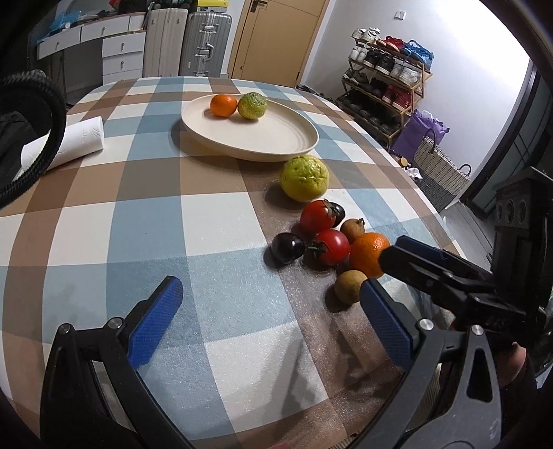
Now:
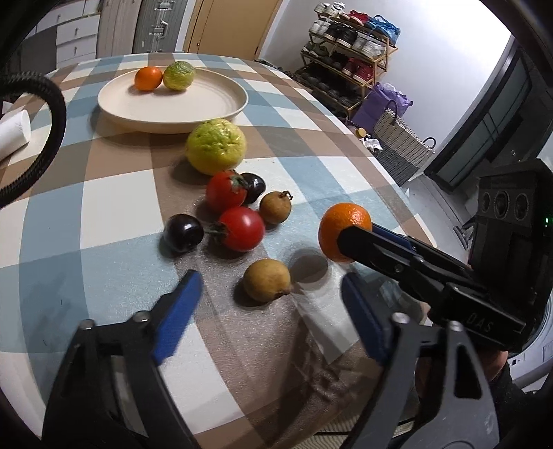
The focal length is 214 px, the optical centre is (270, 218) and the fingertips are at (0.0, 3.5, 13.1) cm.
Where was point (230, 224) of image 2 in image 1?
[327, 242]
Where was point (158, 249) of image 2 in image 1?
[263, 260]
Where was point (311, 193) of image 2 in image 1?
[374, 221]
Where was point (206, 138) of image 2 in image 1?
[303, 171]
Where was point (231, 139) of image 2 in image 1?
[321, 173]
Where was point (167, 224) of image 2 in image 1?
[274, 240]
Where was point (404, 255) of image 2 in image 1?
[435, 271]
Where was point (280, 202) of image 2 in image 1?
[357, 227]
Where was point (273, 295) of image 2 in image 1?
[358, 299]
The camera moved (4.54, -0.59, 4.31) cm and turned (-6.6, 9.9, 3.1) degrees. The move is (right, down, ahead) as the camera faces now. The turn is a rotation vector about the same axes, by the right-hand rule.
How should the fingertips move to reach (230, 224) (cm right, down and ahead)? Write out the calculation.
Same point in image 1: (327, 242)
Lens distortion: small
Corrected for the turn = (327, 242) rotated by (6.6, -9.9, -3.1) degrees = (289, 215)
Disparity in x = 289 − 230 = 59 px
Pixels from centre = 289 − 270 = 19 px
Depth = (focal length × move right − pixels from centre × move ahead) ÷ disparity = (214 × 4.54 − 19 × 4.31) ÷ 59 = (971.56 − 81.89) ÷ 59 = 889.67 ÷ 59 = 15.1 cm
Right of the camera = (x − centre x) × depth ÷ focal length = (230 − 270) × 15.1 ÷ 214 = -2.8 cm
Down from the camera = (y − centre y) × depth ÷ focal length = (224 − 218) × 15.1 ÷ 214 = 0.4 cm
Offset = (right, down, depth) − fingertips = (-2.8, 0.4, 15.1) − (0.0, 3.5, 13.1) = (-2.8, -3.1, 2.0) cm
Between the fingers? no
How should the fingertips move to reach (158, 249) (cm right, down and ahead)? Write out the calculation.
Same point in image 1: (263, 260)
Lens distortion: too large to triangulate
Depth ≈ 13.9 cm
Right of the camera ≈ -8.1 cm
Down from the camera ≈ 2.3 cm
Offset = (right, down, depth) − fingertips = (-8.1, 2.3, 13.9) − (0.0, 3.5, 13.1) = (-8.1, -1.2, 0.8) cm
Between the fingers? no
